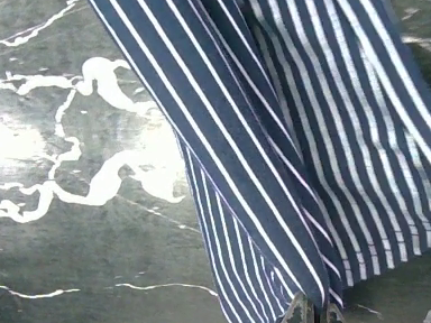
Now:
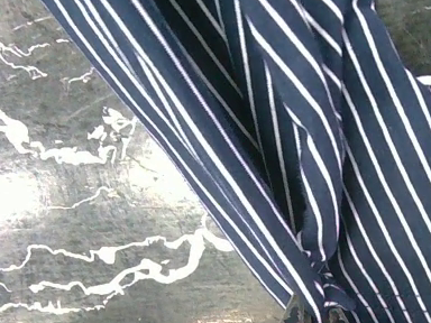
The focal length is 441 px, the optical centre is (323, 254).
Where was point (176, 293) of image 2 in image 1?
[29, 231]
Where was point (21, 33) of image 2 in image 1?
out of view
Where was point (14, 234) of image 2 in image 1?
out of view
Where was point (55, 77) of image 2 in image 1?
out of view
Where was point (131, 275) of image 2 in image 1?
out of view
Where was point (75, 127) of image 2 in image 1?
out of view
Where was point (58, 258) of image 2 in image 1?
out of view
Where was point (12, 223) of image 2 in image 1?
out of view
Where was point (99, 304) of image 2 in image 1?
out of view
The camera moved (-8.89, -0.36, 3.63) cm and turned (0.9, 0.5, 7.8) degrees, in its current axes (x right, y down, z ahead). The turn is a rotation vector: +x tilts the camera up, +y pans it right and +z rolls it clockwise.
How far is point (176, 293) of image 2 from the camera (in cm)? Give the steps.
In image 1: (29, 231)
Lens distortion: small
Corrected for the turn = (29, 231) rotated by (-0.9, -0.5, -7.8) degrees = (23, 278)
Shift in x = 23 − 176 = -153 px
Pixels from centre = 23 − 323 = -300 px
Depth = (focal length × move right − pixels from centre × move ahead) / shift = (441 × (-8.89) − (-300) × 3.63) / (-153) = (-3920.49 − (-1089)) / (-153) = -2831.49 / (-153) = 18.5 cm
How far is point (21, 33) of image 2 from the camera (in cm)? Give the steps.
In image 1: out of view, so can't triangulate
Estimated depth ≈ 15.6 cm
